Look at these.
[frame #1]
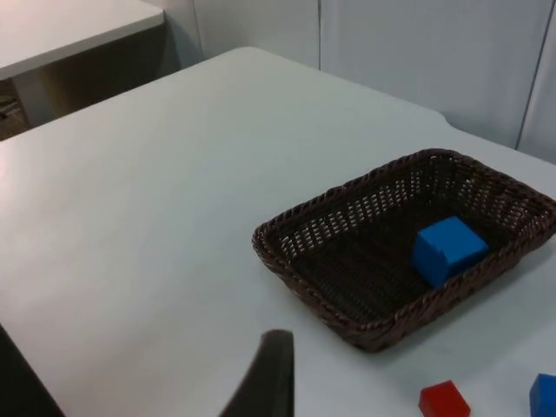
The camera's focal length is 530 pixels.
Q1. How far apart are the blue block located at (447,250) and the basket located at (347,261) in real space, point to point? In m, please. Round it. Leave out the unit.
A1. 0.11

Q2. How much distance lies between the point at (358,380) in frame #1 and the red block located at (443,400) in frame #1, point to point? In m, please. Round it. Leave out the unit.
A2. 0.08

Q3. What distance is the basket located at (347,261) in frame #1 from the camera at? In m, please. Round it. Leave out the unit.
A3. 0.59

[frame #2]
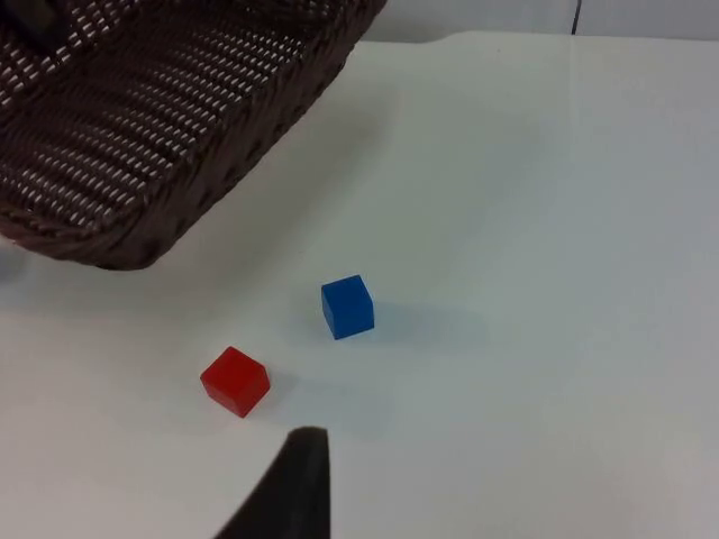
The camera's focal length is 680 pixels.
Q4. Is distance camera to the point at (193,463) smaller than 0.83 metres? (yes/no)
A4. Yes.

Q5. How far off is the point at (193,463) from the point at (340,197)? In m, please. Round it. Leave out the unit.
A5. 0.25

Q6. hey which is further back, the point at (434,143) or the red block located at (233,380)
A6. point at (434,143)

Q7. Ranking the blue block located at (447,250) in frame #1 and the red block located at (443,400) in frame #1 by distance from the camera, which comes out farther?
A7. blue block

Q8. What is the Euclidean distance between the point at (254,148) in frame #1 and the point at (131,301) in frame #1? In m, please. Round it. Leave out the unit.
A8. 0.33

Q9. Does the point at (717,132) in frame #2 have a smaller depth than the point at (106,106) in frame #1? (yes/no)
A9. Yes.

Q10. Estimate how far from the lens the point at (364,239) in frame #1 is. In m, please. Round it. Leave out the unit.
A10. 0.62

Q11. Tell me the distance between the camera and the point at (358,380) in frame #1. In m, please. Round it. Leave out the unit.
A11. 0.49

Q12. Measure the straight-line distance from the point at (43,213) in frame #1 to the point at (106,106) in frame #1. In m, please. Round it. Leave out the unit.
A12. 0.31

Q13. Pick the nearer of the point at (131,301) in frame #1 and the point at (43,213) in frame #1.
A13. point at (131,301) in frame #1

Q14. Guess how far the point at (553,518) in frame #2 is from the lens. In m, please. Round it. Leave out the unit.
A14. 0.39

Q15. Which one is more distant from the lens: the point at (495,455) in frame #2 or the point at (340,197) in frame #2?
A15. point at (340,197) in frame #2

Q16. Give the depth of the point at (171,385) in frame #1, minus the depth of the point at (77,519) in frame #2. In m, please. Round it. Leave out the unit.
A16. 0.09

